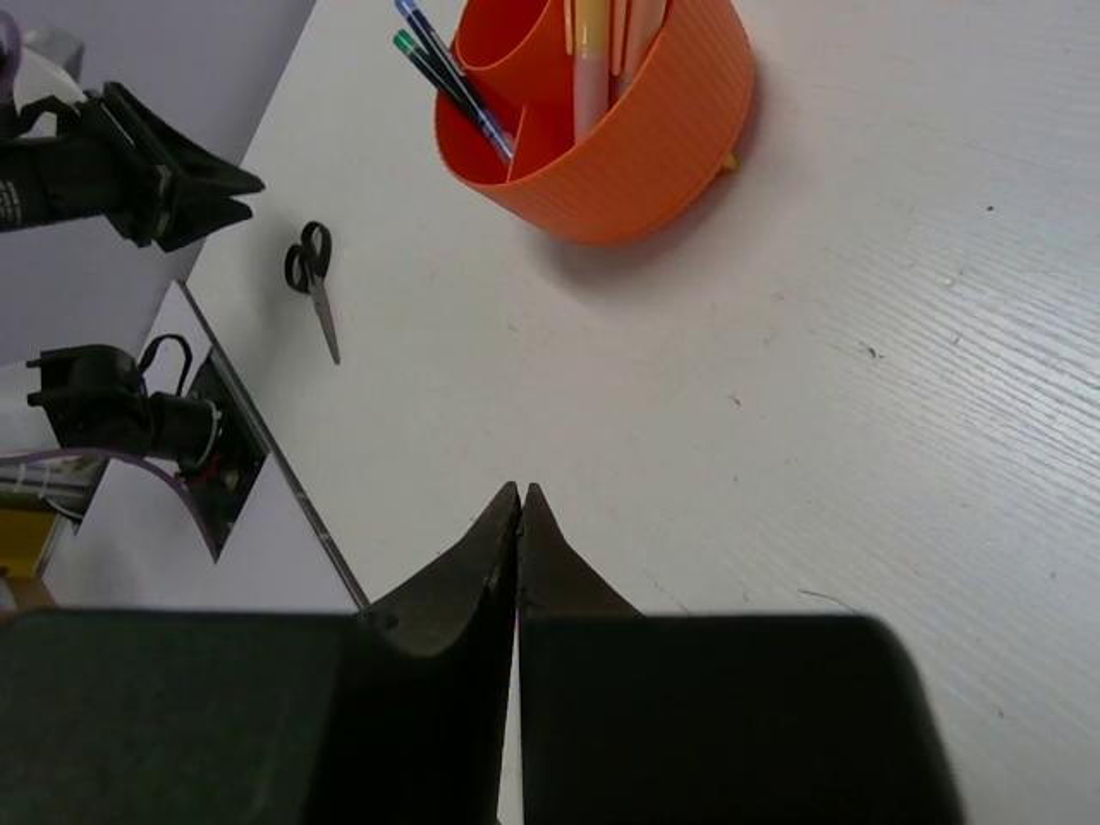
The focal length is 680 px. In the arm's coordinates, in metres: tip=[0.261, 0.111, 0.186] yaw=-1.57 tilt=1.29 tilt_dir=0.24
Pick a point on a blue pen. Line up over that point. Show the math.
Blue pen: at (502, 141)
Going straight down, the gripper lands at: (801, 564)
Error right in the picture ≈ -0.100 m
Error up in the picture ≈ 0.211 m
Picture right, in the arm's axes = (cos(yaw), sin(yaw)) = (cos(-1.57), sin(-1.57)) = (0.001, -1.000)
Picture up, in the arm's axes = (-sin(yaw), cos(yaw)) = (1.000, 0.001)
Move = error right × picture right + error up × picture up = -0.100 × (0.001, -1.000) + 0.211 × (1.000, 0.001) = (0.211, 0.100) m
Target = tip + move = (0.261, 0.111) + (0.211, 0.100) = (0.472, 0.211) m
Length of the move = √(0.211² + 0.100²) = 0.233 m
Lined up before moving (within 0.02 m)? 0.233 ≥ 0.02, so no
